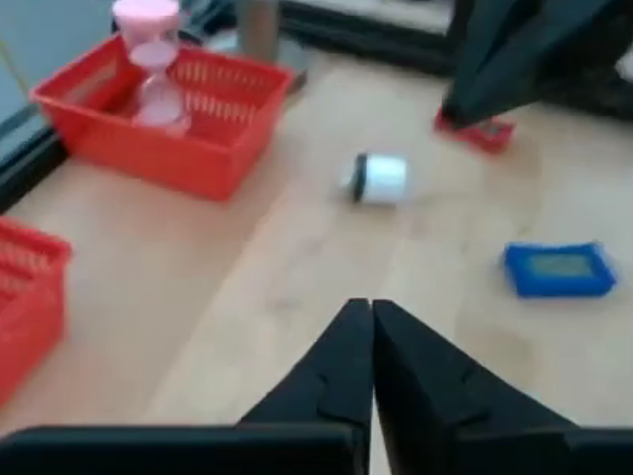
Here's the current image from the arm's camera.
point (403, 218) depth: 36.0 cm
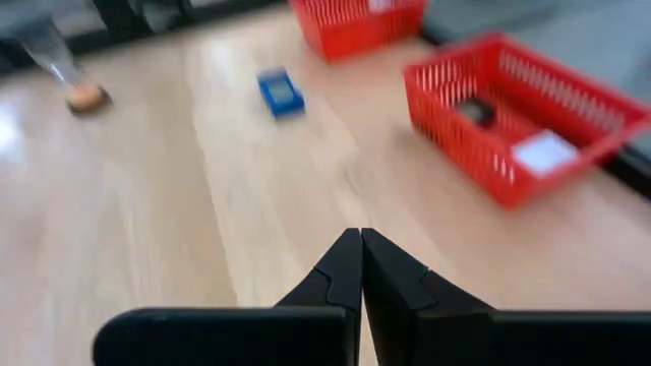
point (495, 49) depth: 30.9 cm
